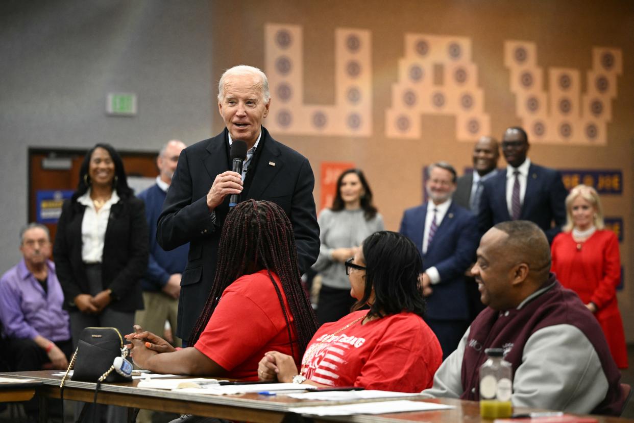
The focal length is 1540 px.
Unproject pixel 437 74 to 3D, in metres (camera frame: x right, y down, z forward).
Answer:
(1.24, -1.41, 15.84)

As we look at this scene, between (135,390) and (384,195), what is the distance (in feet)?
38.5

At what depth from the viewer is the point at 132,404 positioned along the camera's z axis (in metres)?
3.87

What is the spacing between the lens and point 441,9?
1592cm

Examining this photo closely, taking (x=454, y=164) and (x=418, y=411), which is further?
(x=454, y=164)

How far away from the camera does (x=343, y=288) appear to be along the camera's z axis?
10.2 meters

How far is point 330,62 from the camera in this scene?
1518 centimetres

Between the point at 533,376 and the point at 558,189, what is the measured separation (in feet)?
20.8

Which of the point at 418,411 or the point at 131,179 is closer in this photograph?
the point at 418,411

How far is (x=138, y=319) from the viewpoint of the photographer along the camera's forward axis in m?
9.11

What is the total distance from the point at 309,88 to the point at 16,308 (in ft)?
20.4

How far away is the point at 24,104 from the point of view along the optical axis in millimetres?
13465

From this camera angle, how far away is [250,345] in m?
4.38

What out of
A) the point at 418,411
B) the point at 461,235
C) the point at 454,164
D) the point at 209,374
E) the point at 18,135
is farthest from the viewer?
the point at 454,164

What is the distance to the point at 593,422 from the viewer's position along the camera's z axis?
298 cm

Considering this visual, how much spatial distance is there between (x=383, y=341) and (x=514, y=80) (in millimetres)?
12386

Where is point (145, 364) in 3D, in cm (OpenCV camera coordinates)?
(-51, 45, 455)

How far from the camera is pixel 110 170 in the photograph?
8443 mm

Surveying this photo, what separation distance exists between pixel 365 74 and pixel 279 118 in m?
1.07

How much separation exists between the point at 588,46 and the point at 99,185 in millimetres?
9545

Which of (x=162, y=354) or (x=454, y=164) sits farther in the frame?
(x=454, y=164)

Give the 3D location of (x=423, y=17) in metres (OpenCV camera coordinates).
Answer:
(1.10, -1.99, 15.81)

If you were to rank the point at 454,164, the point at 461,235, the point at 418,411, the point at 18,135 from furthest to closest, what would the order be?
the point at 454,164 → the point at 18,135 → the point at 461,235 → the point at 418,411
